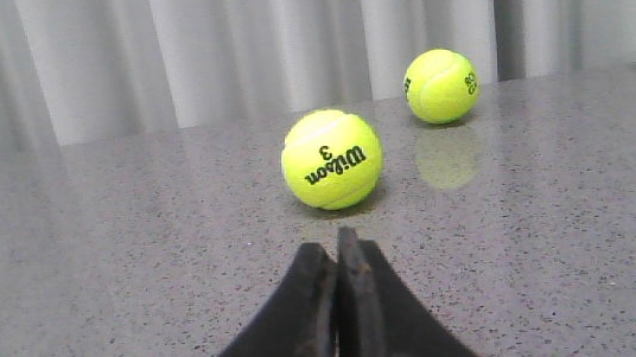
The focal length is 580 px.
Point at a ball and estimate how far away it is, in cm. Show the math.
Location: (331, 157)
Endpoints: (281, 159), (381, 159)
Size in the image = 381 − 281 = 100 px
Actual size ≈ 6.6 cm
Distance from the camera = focal length × actual size / size in the image = 580 × 6.6 / 100 = 38.3 cm
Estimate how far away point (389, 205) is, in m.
0.393
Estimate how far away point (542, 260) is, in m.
0.301
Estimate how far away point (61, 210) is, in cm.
48.1
